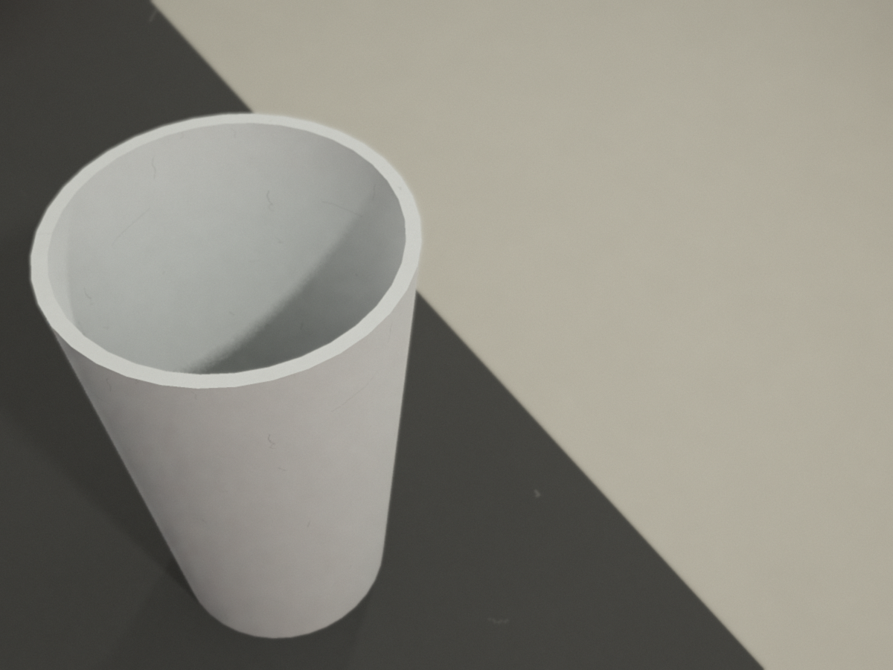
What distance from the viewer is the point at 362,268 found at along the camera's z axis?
262 mm

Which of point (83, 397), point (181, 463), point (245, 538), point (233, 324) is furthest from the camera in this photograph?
point (83, 397)

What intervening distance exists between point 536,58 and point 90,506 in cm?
129.7

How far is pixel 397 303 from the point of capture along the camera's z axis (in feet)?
0.71

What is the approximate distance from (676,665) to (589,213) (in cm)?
108.5

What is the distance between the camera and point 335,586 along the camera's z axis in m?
0.28

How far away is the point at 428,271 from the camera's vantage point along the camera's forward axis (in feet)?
4.23

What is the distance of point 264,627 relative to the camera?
29.1cm

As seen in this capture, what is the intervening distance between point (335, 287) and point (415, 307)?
0.10m

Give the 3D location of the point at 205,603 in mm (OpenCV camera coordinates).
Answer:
(-59, 66, 294)

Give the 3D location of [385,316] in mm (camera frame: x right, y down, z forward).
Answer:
(-11, -3, 214)

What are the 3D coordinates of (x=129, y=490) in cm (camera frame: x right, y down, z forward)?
(-8.5, 4.2, 32.3)

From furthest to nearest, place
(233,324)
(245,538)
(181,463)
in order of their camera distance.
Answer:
(233,324) → (245,538) → (181,463)

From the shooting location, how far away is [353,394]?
0.22 metres

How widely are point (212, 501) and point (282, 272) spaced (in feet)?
0.20

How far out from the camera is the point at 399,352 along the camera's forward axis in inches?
9.16

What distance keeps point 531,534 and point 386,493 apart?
0.180ft

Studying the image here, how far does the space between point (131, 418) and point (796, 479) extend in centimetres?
98.4

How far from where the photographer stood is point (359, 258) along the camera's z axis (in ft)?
0.86

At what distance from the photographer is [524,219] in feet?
4.40

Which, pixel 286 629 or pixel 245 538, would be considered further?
pixel 286 629

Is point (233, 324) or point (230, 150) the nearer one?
point (230, 150)
